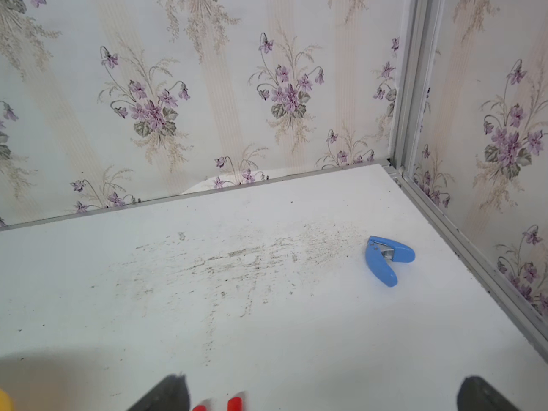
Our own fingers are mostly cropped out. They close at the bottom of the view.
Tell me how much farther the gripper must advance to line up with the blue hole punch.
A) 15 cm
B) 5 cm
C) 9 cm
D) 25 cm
D
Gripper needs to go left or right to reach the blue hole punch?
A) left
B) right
B
